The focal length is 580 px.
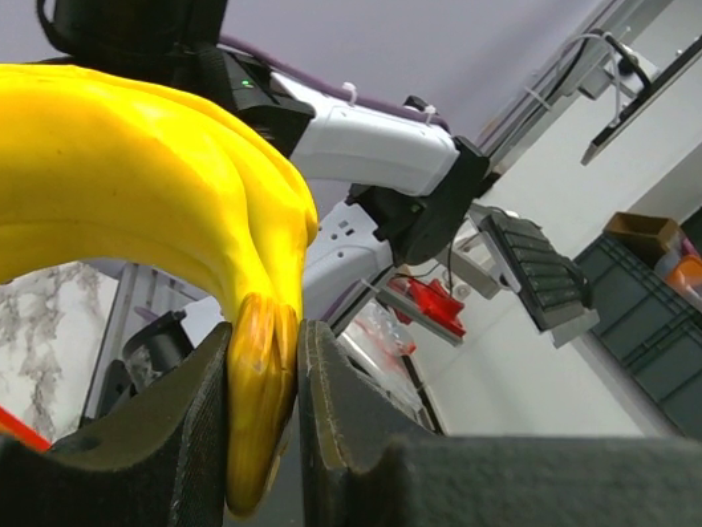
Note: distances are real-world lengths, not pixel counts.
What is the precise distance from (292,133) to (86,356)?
41.3 cm

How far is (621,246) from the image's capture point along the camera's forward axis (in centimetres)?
269.2

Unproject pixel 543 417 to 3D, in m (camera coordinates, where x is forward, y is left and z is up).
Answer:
(2.623, -0.842, -0.680)

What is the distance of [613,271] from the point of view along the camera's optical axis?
264.0 cm

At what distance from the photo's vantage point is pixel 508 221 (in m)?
0.728

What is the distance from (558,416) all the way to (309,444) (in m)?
2.722

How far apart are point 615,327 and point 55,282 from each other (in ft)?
7.838

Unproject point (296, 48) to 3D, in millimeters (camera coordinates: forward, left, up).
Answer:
(682, 66, 257)

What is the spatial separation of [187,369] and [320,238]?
0.407 metres

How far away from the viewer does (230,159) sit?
0.146 m

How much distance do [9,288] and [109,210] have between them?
554 mm

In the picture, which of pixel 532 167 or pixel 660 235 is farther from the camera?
pixel 532 167

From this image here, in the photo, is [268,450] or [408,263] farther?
[408,263]

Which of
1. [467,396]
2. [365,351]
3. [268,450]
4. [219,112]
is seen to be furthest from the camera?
[467,396]

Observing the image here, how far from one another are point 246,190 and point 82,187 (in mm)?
41

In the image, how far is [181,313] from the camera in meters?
0.500

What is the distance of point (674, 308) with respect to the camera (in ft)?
7.823

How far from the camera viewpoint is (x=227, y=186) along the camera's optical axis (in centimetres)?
14.1

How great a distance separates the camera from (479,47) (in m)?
0.729

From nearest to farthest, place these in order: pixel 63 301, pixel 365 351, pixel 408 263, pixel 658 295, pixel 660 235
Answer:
pixel 408 263
pixel 63 301
pixel 365 351
pixel 658 295
pixel 660 235

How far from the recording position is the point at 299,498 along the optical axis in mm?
672

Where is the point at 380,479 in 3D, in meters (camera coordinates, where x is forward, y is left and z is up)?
(0.041, -0.002, -0.015)

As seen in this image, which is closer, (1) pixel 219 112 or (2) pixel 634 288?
(1) pixel 219 112
